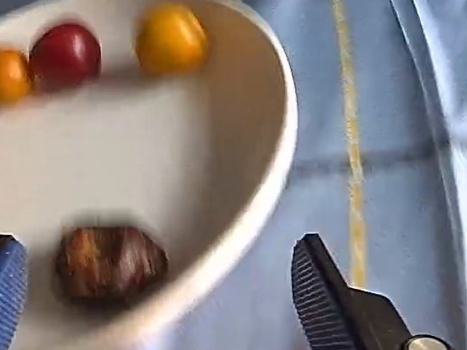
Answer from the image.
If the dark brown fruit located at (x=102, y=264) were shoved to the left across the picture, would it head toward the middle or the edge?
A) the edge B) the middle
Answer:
A
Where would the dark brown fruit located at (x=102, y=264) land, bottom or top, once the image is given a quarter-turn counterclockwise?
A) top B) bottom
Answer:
B
